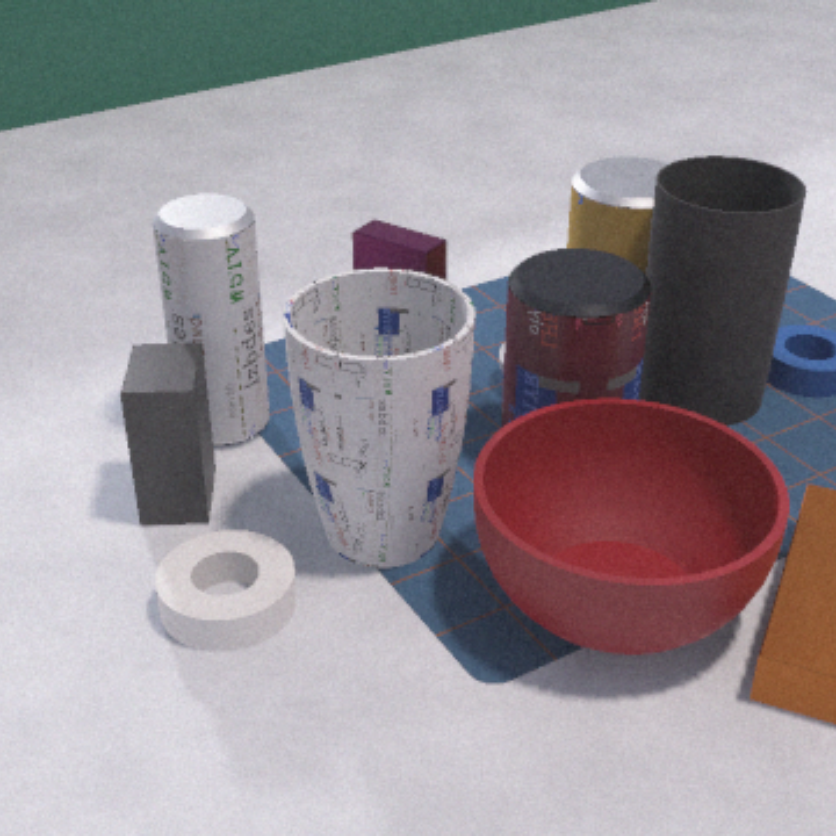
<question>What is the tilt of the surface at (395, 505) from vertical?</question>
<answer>9 degrees</answer>
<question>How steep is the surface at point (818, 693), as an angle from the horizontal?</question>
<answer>90 degrees</answer>
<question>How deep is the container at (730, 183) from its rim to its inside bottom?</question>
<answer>132 mm</answer>
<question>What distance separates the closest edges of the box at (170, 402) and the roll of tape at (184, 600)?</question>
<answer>31 mm</answer>
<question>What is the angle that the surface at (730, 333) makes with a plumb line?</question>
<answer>2 degrees</answer>
